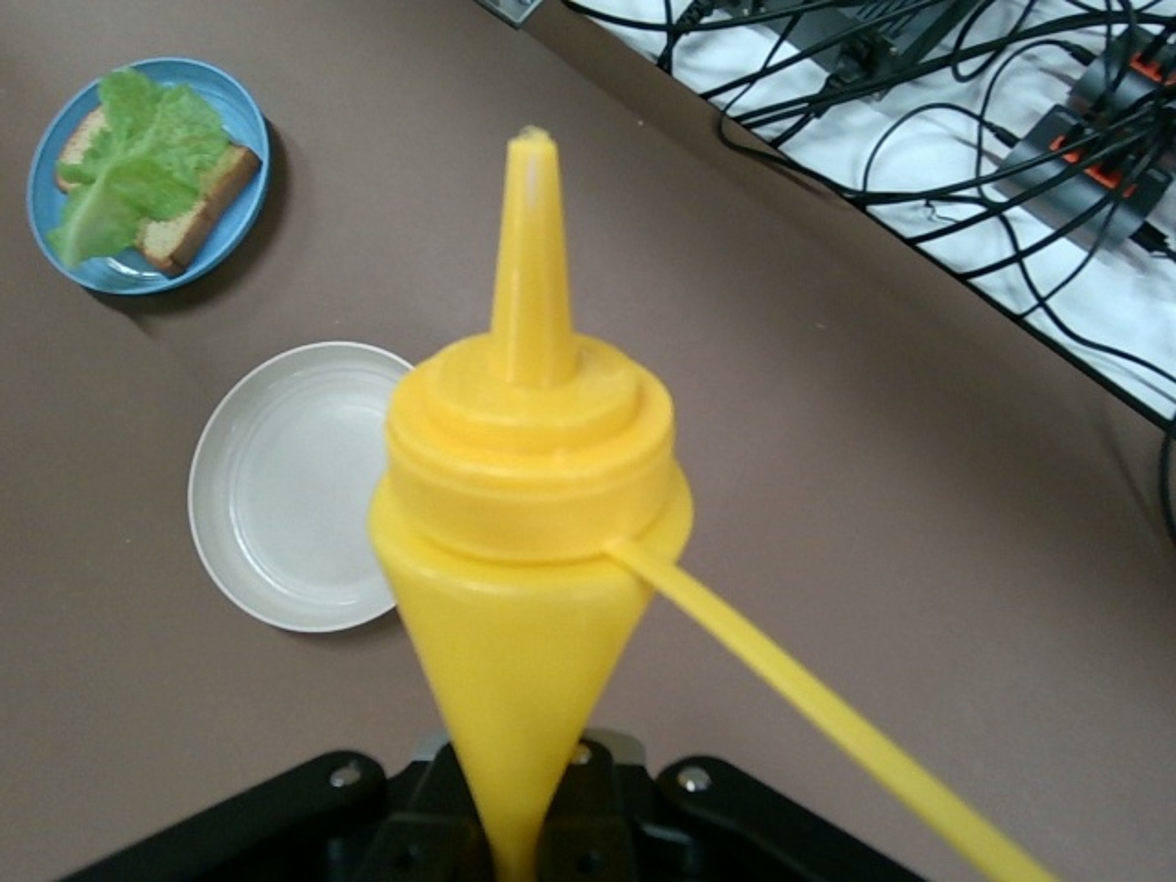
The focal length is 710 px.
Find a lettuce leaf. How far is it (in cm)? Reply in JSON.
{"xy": [140, 173], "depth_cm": 52.2}
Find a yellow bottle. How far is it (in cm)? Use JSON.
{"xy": [533, 436], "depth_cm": 9.1}
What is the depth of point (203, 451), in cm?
50.2
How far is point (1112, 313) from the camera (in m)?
0.46
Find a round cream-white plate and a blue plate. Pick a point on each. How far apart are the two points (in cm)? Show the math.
Round cream-white plate: pixel (287, 463), depth ≈ 50.7 cm
Blue plate: pixel (124, 274), depth ≈ 53.6 cm
Gap across the image ≈ 19.9 cm
Depth gap = 53.6 - 50.7 = 2.9 cm
Straight-line distance = sqrt(gap across the image^2 + depth gap^2) = sqrt(19.9^2 + 2.9^2) = 20.1 cm
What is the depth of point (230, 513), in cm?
50.5
